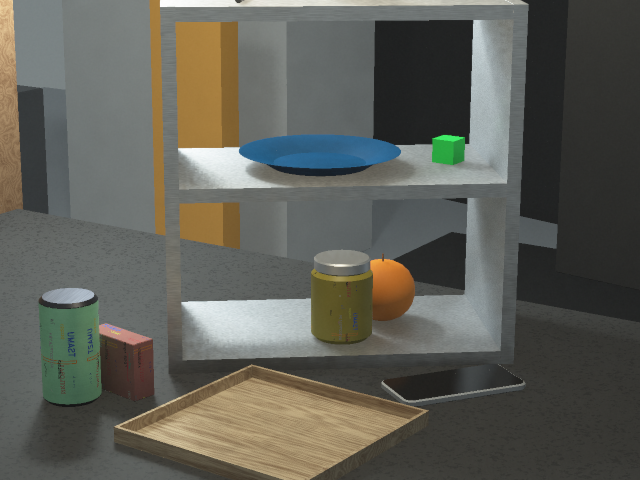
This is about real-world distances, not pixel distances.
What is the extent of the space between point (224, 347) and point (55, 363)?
0.786ft

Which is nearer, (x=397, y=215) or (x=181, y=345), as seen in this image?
(x=181, y=345)

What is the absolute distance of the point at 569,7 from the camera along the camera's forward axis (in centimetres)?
176.9

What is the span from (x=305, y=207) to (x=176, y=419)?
9.590 feet

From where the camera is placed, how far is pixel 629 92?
5.709 feet

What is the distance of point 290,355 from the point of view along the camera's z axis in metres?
1.80

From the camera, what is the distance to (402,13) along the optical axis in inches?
66.99

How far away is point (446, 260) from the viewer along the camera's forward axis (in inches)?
129.39

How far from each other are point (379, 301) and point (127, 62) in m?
2.92

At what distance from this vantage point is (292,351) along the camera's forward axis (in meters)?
1.82

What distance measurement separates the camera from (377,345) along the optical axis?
1.84 meters

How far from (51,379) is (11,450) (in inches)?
5.07

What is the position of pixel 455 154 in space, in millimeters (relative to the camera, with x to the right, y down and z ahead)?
(168, -106, 1862)

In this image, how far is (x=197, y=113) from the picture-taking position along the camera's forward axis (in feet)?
12.05

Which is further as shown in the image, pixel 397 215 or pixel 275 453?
pixel 397 215

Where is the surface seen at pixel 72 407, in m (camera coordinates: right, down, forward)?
(-0.278, 0.188, 1.685)

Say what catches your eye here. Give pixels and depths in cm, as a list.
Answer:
- can (70,347): 166.3 cm
- plate (319,153): 190.4 cm
